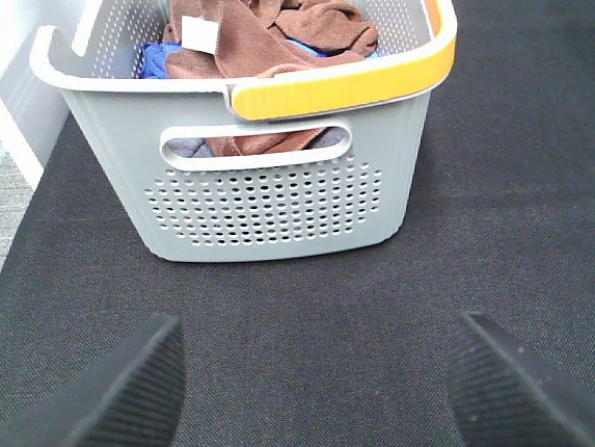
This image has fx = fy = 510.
[request] Suppose you trimmed away the right half of the picture. Would most of the small white tag at (200, 33) remain?
A: yes
B: no
[reply] A
[request] Is there more horizontal room between the small white tag at (200, 33) and the right edge of the photo than between it and the left edge?
A: no
B: yes
[reply] B
